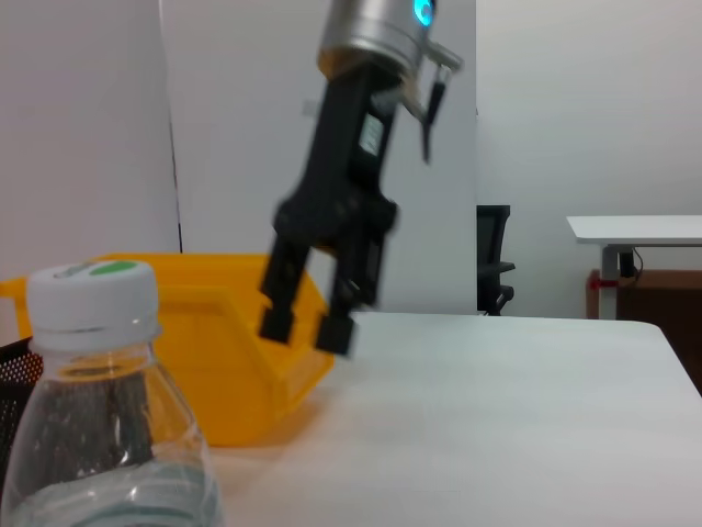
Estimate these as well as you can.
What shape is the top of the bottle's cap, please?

Round.

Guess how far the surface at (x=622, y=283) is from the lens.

Around 89.8 in.

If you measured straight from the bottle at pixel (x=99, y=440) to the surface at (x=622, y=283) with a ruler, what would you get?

I get 92.2 in.

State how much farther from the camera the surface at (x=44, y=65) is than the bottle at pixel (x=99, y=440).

Around 19.2 in, I think.

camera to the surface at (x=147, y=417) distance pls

Roughly 6.7 in.

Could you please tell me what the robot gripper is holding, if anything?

Nothing; its jaws are empty.

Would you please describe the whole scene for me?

A black and silver robot arm with a two-fingered gripper reaches down over a white table. A yellow plastic bin sits on the left, with a clear bottle with a white cap in front of it and part of a black mesh container at the edge. In the background there are pale walls or panels, a dark chair and another white-topped table.

